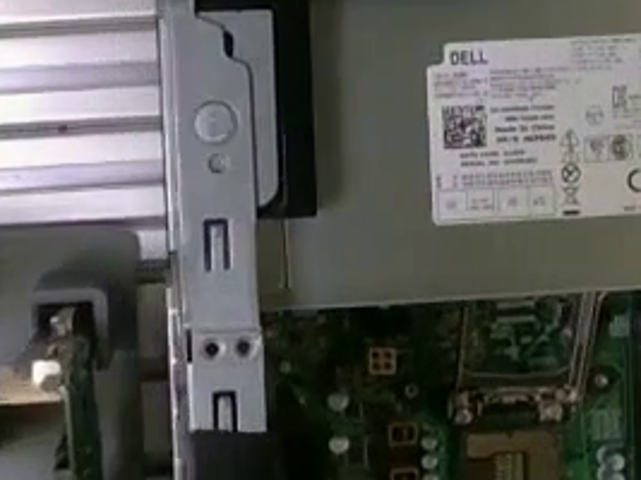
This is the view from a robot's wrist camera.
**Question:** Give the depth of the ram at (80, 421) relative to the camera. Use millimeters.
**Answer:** That's 299 millimeters.

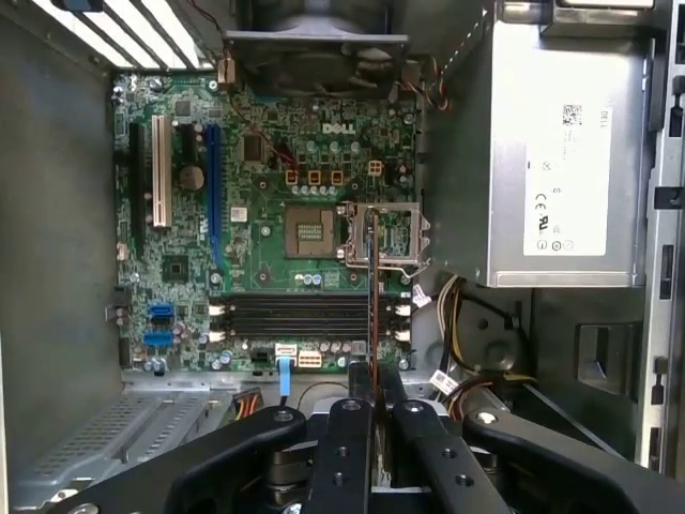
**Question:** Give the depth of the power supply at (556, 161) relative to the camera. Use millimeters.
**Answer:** That's 207 millimeters.

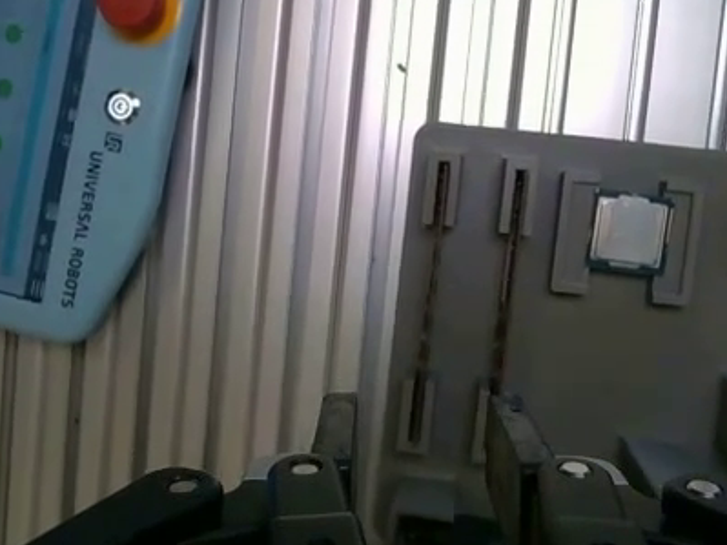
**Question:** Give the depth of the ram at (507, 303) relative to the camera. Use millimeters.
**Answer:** That's 351 millimeters.

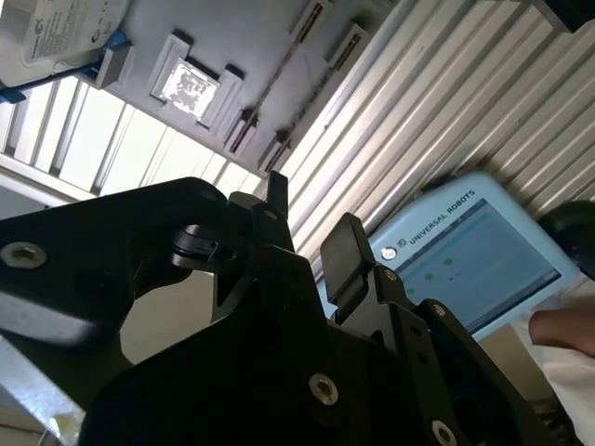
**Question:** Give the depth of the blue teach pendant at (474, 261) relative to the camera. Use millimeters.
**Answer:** That's 403 millimeters.

